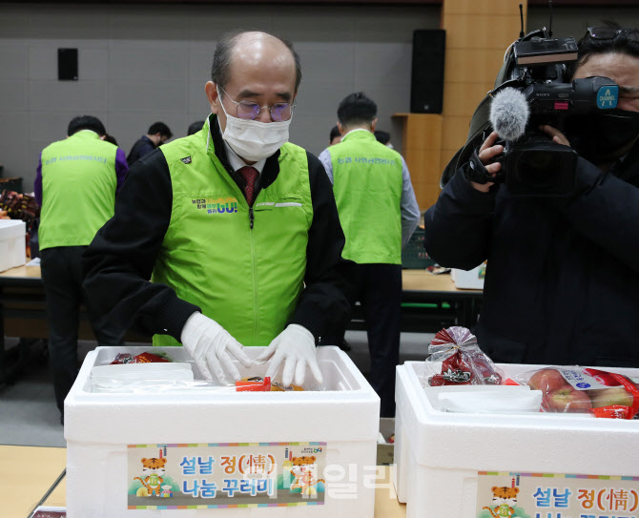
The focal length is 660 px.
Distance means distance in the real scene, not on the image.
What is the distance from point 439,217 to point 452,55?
697cm

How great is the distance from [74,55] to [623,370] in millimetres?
8116

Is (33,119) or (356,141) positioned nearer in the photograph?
(356,141)

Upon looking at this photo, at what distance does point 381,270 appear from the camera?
3398mm

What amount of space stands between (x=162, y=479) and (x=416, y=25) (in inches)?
308

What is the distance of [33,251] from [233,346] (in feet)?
11.5

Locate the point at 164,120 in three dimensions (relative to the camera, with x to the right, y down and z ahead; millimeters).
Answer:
(-1902, -1697, 8062)

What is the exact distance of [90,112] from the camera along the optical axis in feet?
26.5

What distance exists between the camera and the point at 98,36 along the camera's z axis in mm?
7898

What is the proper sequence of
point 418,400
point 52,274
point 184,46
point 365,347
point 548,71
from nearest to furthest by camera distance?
point 418,400 < point 548,71 < point 52,274 < point 365,347 < point 184,46

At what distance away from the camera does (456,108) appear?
784 cm

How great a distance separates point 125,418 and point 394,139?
761cm

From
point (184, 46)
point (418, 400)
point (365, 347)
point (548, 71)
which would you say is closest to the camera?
point (418, 400)

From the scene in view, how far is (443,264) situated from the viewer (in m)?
1.37

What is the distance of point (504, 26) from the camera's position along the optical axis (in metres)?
7.59

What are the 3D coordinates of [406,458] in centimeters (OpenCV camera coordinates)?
(13, 30, 98)

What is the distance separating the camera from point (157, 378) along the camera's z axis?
1031 millimetres

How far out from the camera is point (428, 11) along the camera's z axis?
25.8 ft

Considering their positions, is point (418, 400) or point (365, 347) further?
point (365, 347)

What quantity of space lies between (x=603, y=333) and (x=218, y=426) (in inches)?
29.6

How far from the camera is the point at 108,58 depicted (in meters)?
7.97

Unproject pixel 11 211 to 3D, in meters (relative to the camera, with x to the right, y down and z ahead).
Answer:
(-1.87, -0.29, 3.99)

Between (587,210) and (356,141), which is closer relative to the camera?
(587,210)
